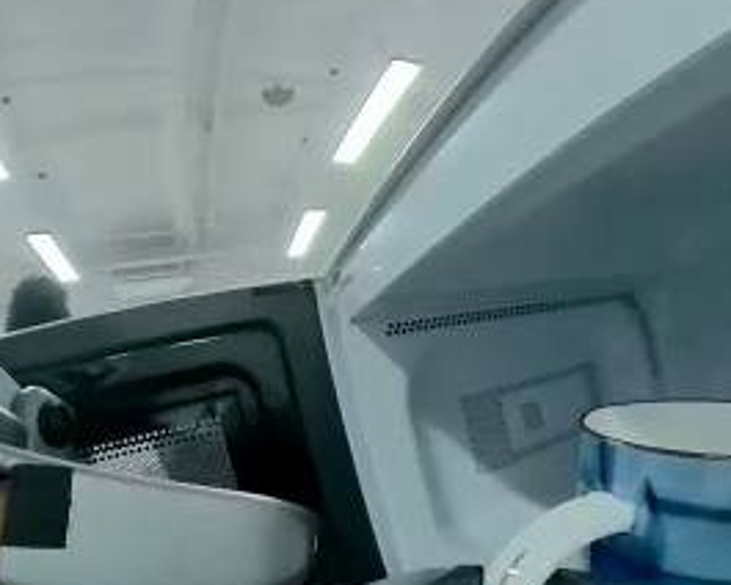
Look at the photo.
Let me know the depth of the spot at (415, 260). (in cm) 14.2 centimetres
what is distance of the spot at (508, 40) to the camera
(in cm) 8.4 centimetres
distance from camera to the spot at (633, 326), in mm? 293 millimetres
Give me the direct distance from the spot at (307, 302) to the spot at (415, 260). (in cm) 10.2 centimetres
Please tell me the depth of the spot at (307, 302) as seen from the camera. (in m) 0.230 metres
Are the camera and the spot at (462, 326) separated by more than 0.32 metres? nope
